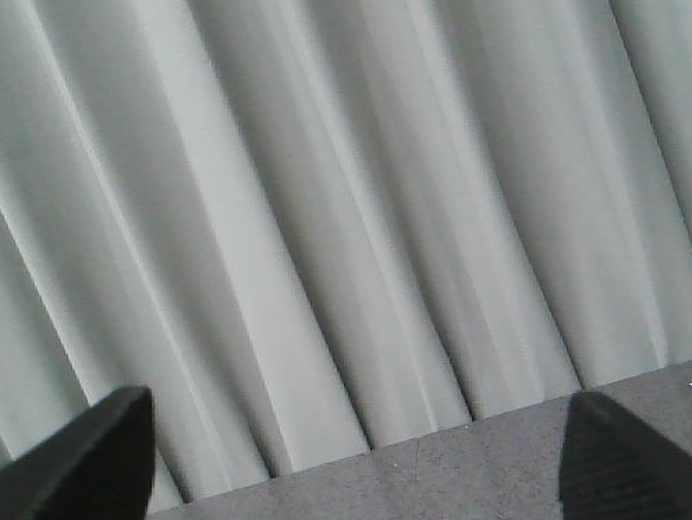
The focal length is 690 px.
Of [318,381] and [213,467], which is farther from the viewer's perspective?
[213,467]

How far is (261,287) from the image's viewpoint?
0.79 metres

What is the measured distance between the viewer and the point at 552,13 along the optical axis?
69.8 cm

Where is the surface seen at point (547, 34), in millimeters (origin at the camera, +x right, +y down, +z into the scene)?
(207, -232, 710)

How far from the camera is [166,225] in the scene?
0.81m

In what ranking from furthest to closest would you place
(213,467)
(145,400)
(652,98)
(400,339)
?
(213,467) > (400,339) > (652,98) > (145,400)

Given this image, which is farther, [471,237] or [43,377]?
[43,377]

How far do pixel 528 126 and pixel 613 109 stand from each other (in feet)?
0.28

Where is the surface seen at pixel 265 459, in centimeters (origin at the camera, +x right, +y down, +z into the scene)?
(-10.1, 25.0, 86.6)

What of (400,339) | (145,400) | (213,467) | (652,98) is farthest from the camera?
(213,467)

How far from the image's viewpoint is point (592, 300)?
2.545 feet

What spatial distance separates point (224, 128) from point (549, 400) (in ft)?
1.56

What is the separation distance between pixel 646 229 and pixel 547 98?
0.574 feet

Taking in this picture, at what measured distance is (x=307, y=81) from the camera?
738 mm

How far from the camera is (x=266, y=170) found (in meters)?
0.78

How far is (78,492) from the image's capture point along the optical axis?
90mm

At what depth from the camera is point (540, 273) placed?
2.531 ft

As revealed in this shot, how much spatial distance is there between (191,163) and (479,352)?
0.40 metres

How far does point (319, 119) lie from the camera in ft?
2.45

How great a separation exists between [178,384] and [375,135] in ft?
1.27

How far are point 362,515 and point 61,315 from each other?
42.2 centimetres

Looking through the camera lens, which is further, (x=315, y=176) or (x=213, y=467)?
(x=213, y=467)

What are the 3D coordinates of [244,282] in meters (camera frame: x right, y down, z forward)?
(-0.117, 0.026, 0.799)
